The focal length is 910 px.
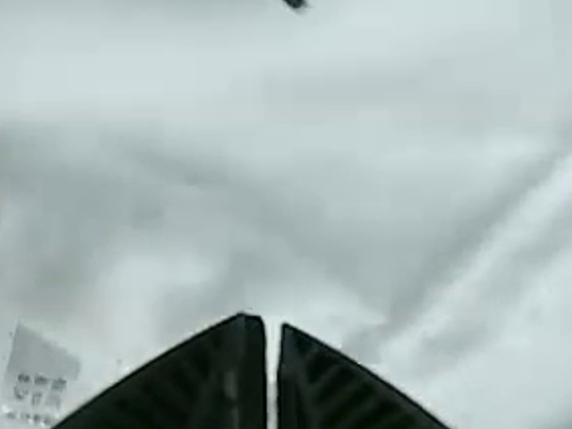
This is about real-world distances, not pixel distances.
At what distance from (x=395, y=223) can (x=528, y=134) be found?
36 mm

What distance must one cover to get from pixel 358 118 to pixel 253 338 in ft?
0.257

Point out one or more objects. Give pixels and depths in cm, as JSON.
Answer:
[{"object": "white shirt", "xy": [154, 77], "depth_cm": 19.6}]

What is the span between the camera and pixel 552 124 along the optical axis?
7.90 inches

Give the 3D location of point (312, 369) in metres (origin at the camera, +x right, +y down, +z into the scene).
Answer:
(0.004, 0.021, 0.125)

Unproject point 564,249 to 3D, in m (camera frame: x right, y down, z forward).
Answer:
(0.065, 0.008, 0.210)

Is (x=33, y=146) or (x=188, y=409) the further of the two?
(x=33, y=146)

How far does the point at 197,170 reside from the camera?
0.203 meters

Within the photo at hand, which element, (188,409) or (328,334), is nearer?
(188,409)

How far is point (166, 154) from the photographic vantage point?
0.201m

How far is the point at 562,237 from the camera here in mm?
209

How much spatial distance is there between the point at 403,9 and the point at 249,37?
33 millimetres

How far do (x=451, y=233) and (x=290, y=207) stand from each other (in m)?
0.038

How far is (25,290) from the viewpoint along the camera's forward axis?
0.690 ft

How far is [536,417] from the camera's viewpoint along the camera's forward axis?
224 millimetres

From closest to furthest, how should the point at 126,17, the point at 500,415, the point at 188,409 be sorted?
the point at 188,409 < the point at 126,17 < the point at 500,415

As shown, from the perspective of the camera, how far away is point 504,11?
0.193 meters

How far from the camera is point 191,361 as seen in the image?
125mm
